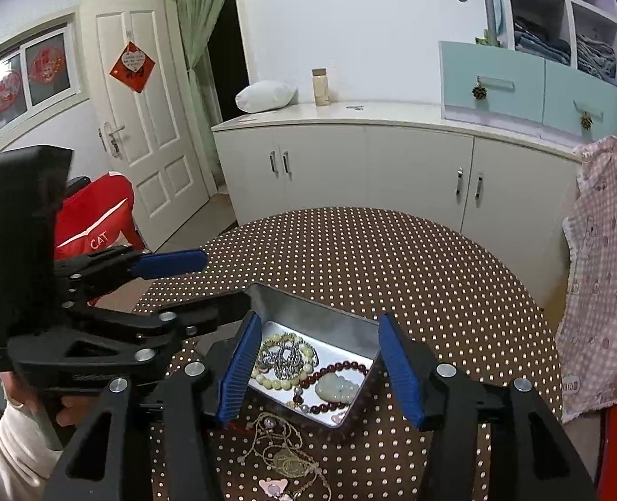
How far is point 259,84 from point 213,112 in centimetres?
116.9

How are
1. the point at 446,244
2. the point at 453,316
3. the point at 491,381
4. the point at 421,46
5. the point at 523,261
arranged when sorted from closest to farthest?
the point at 491,381 → the point at 453,316 → the point at 446,244 → the point at 523,261 → the point at 421,46

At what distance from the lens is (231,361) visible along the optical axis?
0.084 metres

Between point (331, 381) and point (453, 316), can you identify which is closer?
point (331, 381)

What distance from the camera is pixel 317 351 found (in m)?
0.268

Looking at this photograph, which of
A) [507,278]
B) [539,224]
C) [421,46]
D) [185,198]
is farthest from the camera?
[185,198]

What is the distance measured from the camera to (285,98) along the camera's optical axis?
1.307 meters

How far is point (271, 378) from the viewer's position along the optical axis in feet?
0.817

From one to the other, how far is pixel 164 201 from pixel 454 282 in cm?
206.6

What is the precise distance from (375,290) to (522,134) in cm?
83.2

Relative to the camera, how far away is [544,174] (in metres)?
0.598

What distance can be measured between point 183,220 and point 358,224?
2.008 m

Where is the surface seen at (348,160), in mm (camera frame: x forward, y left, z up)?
(968, -148, 335)

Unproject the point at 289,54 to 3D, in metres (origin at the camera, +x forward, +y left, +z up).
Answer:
(1.233, 0.115, 1.091)

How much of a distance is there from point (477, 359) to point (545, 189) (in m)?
0.785

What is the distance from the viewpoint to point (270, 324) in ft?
0.991

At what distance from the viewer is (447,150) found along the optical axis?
756mm

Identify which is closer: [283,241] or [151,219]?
[283,241]

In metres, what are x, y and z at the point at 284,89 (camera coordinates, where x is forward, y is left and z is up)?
(1.283, 0.134, 0.869)

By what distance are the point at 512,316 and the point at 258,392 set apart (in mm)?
285

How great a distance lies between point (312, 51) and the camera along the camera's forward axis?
116.5 cm

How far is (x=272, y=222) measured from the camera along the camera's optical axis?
48.5 cm
